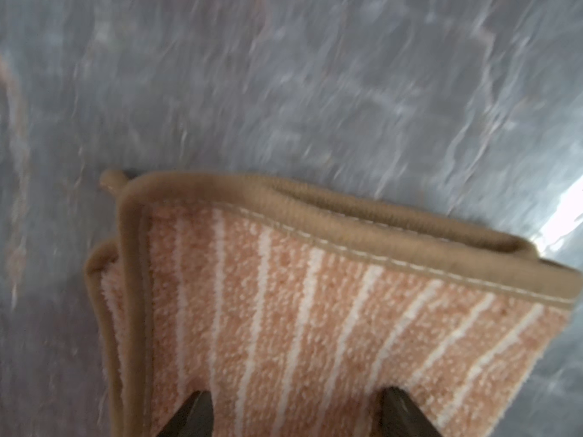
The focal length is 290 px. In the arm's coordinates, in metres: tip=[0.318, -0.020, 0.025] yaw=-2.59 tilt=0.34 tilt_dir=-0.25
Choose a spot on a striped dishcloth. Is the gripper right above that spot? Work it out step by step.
Striped dishcloth: pixel (333, 340)
Spot straight below the gripper: (299, 396)
Error right in the image: about 0.012 m
Error up in the image: about 0.021 m
Image right, in the arm's axes = (cos(yaw), sin(yaw)) = (cos(-2.59), sin(-2.59)) = (-0.852, -0.524)
Image up, in the arm's axes = (-sin(yaw), cos(yaw)) = (0.524, -0.852)
Move = error right * image right + error up * image up = 0.012 * (-0.852, -0.524) + 0.021 * (0.524, -0.852) = (0.001, -0.024) m
Target = tip + move = (0.318, -0.020) + (0.001, -0.024) = (0.319, -0.044) m
Length of the move = sqrt(0.001^2 + (-0.024)^2) = 0.024 m
Lined up (within 0.02 m)? 0.024 >= 0.02, so no
